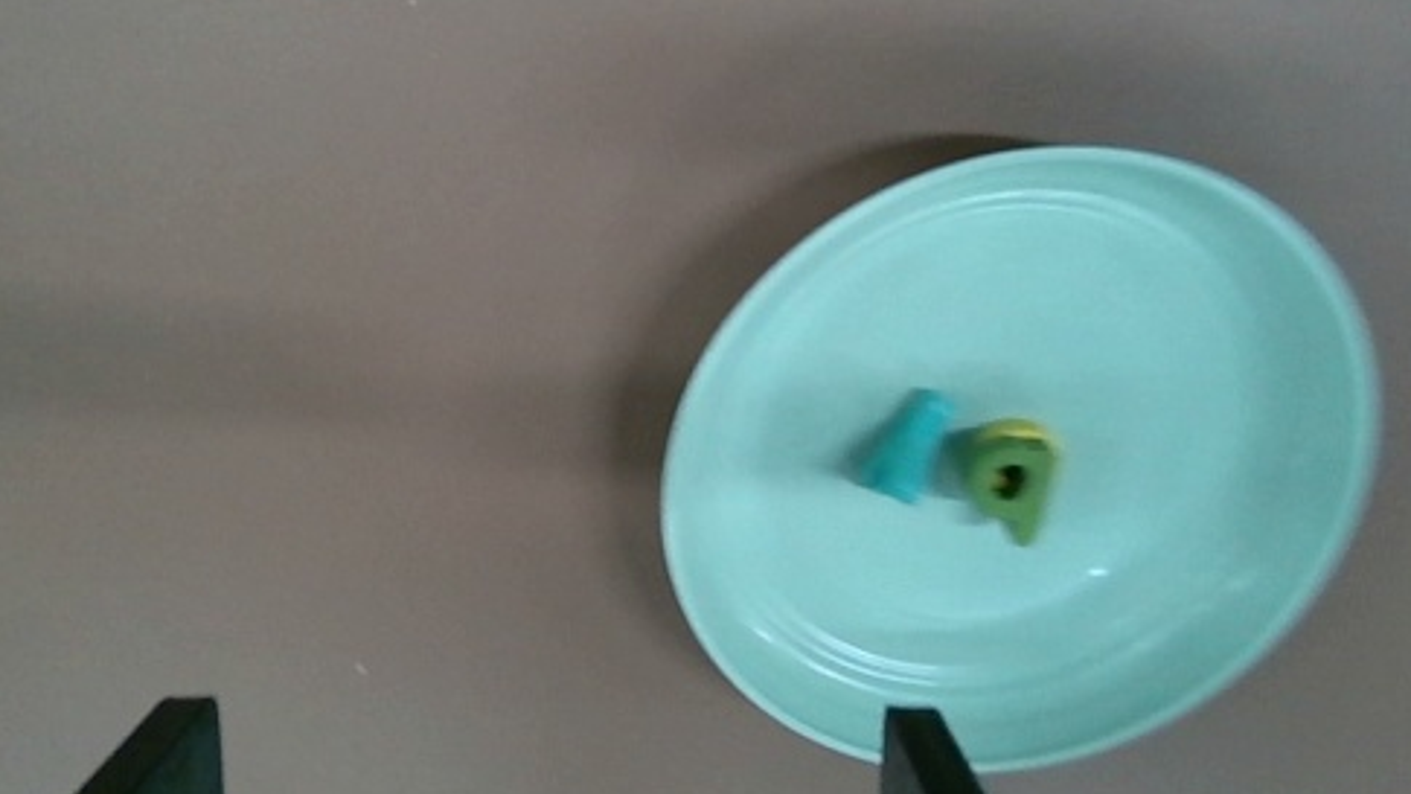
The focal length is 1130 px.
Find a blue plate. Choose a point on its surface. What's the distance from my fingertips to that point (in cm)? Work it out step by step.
Where the fingertips would meet: pixel (561, 731), depth ≈ 16.4 cm
Blue plate: pixel (1124, 301), depth ≈ 31.4 cm
Forward = object depth − fingertip depth = 31.4 − 16.4 = 15.0 cm
Right of the fingertips ≈ 14.7 cm
Down from the fingertips ≈ -6.6 cm
Distance = √(forward² + right² + down²) = √(15.0² + 14.7² + (-6.6)²) = 22.0 cm
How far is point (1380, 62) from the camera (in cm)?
29.9
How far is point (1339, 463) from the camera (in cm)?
31.8
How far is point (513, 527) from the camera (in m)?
0.339
